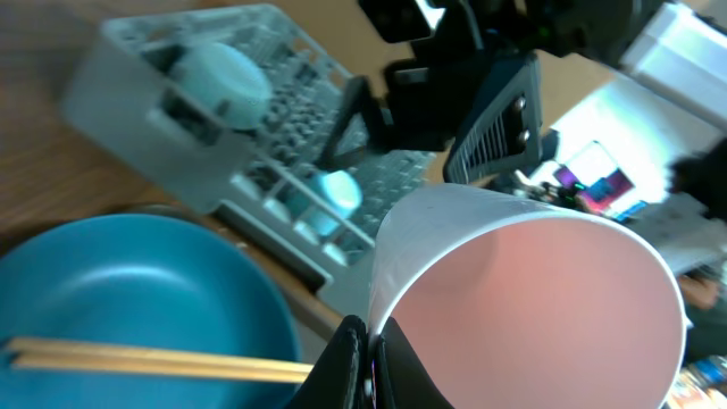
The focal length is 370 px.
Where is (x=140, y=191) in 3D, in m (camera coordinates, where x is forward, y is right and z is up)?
(0.355, -0.219, 0.013)

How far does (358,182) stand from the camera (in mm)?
649

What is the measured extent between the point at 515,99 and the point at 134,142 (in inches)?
13.30

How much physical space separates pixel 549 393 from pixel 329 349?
8.6 cm

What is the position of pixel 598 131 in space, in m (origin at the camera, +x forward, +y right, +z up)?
(2.948, 1.868, 0.595)

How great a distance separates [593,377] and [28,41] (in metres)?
0.54

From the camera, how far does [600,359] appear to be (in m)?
0.11

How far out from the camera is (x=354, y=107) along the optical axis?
0.27 meters

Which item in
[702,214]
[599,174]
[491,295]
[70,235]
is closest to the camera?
[491,295]

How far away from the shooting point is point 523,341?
13.0 cm

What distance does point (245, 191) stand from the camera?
14.58 inches

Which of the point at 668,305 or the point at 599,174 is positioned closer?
the point at 668,305

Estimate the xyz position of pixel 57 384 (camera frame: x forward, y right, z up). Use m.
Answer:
(0.220, -0.186, -0.108)

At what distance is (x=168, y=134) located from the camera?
345mm

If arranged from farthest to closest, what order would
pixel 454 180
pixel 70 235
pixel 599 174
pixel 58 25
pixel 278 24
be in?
pixel 599 174, pixel 278 24, pixel 58 25, pixel 70 235, pixel 454 180

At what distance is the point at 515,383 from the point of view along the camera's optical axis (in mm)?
124

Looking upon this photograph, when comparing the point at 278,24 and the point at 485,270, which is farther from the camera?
the point at 278,24

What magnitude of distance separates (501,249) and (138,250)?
0.887 feet

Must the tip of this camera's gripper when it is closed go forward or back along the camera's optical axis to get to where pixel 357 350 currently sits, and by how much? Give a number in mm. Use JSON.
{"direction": "back", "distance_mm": 19}

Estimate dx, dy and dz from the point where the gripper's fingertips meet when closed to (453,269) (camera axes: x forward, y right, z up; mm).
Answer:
(55, 37, 7)

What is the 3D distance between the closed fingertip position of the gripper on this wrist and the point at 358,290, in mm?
333

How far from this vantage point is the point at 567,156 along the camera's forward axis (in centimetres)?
303.4

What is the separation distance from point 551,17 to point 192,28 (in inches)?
16.22

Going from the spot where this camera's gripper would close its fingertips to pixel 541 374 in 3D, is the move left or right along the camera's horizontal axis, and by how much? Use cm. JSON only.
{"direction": "right", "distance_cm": 5.9}

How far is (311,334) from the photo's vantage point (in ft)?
1.27

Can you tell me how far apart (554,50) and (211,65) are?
13.56 inches

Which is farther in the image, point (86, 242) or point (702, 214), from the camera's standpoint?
point (702, 214)
